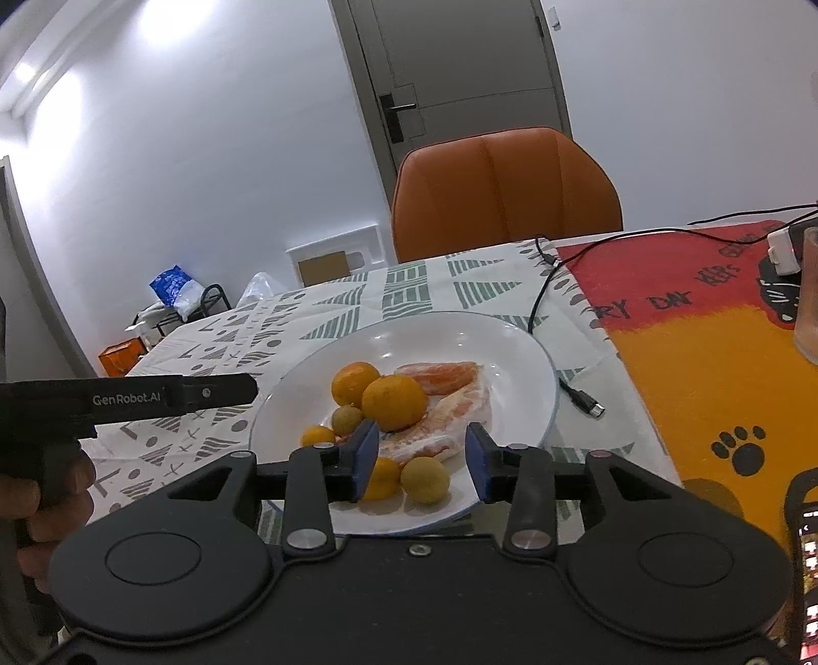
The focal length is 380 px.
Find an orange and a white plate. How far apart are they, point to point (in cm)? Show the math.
Orange: at (350, 382), depth ≈ 27.5 cm
White plate: at (518, 370), depth ≈ 25.3 cm
Offset in the image plane ≈ 11.7 cm
Depth offset = 27.5 − 25.3 = 2.2 cm
Straight-line distance = √(offset in the image plane² + depth offset²) = √(11.7² + 2.2²) = 11.9 cm
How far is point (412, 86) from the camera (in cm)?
139.6
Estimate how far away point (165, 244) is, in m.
1.755
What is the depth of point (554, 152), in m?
0.708
